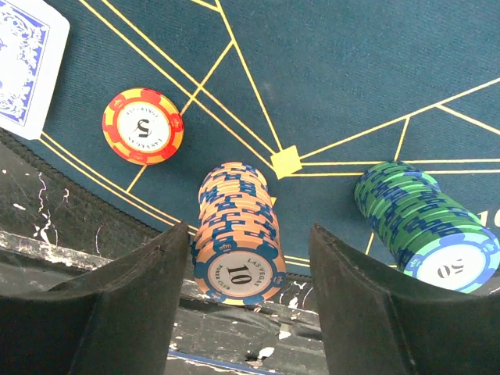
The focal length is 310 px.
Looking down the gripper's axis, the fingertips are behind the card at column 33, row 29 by 5.5 centimeters.
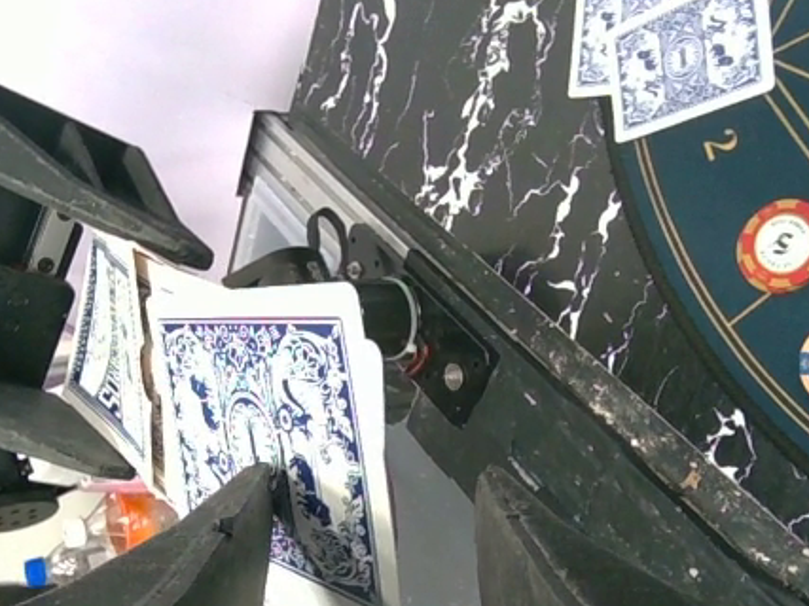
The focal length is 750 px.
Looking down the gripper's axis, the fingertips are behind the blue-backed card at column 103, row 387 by 6.4 centimeters.
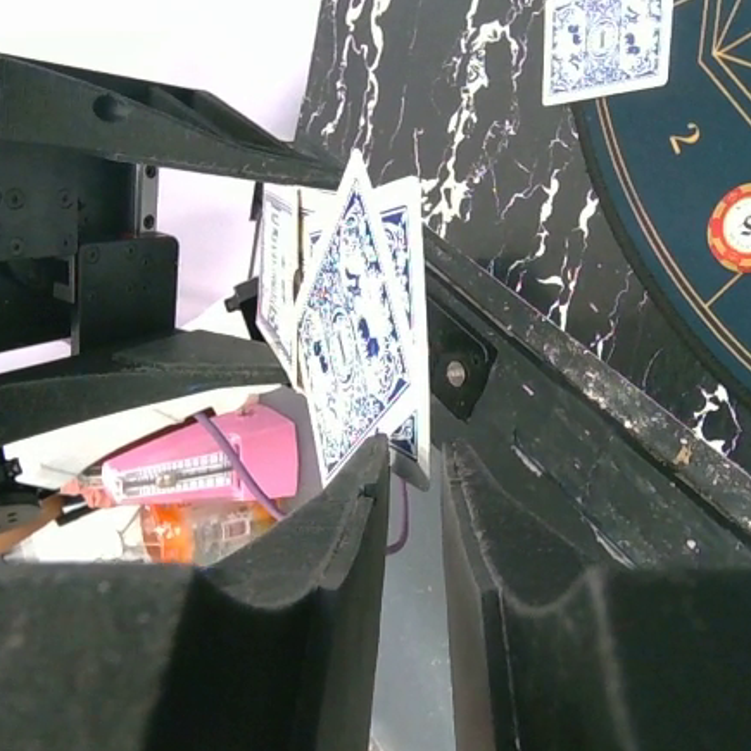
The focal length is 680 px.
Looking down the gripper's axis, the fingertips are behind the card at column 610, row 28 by 31.4 centimeters.
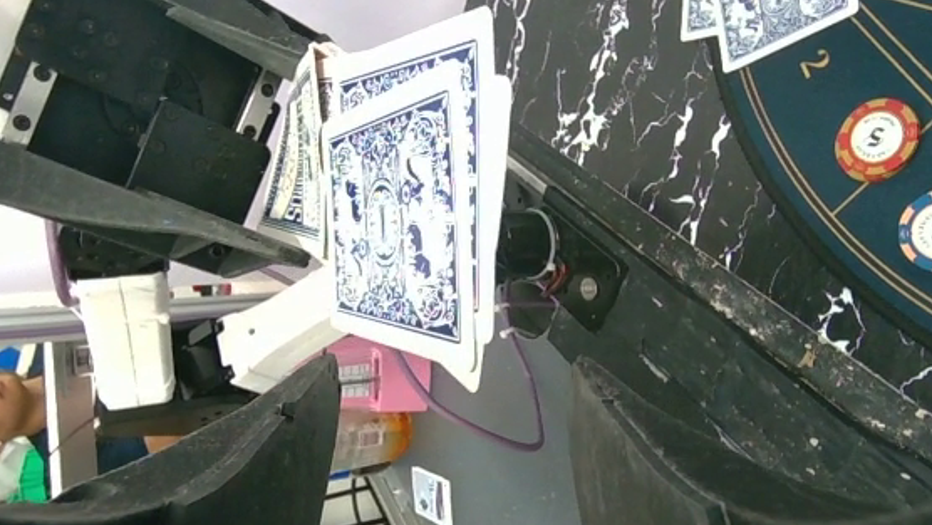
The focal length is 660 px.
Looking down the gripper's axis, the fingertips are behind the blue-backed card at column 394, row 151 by 4.7 centimeters.
